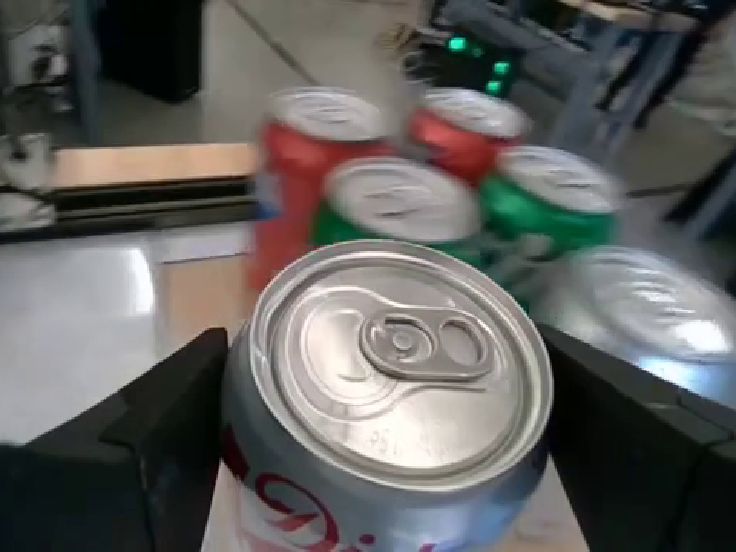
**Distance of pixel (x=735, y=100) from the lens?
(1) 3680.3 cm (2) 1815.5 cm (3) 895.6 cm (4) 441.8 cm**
(4) 441.8 cm

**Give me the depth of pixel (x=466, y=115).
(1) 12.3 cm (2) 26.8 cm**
(2) 26.8 cm

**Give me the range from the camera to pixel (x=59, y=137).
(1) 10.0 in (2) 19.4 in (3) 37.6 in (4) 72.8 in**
(4) 72.8 in

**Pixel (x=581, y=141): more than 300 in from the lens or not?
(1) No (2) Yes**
(1) No

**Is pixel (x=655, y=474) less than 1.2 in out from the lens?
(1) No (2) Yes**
(1) No

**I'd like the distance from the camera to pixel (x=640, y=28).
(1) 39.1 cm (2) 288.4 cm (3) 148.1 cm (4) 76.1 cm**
(2) 288.4 cm

